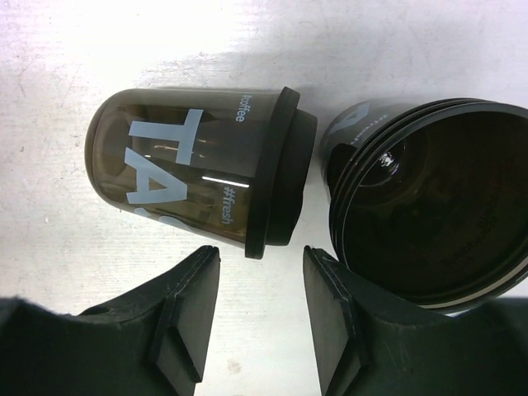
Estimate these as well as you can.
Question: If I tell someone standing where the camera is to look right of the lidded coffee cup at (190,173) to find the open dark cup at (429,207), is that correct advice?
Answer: yes

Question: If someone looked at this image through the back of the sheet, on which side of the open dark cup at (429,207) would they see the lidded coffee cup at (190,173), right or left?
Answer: right

